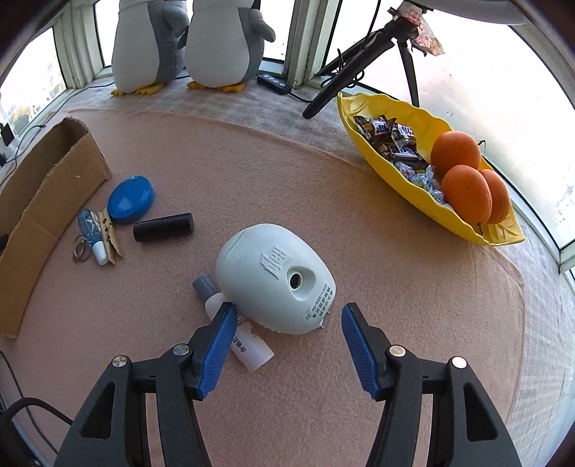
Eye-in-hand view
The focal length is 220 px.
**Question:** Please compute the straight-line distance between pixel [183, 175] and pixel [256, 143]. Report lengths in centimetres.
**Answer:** 8.6 centimetres.

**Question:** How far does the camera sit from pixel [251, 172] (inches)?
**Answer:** 8.0 inches.

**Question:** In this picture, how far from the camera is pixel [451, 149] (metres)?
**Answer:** 0.206 metres.

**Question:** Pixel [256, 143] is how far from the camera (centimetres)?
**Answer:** 22.2 centimetres.

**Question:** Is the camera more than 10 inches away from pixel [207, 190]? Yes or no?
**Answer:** No.

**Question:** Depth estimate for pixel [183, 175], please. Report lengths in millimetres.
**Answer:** 193 millimetres.

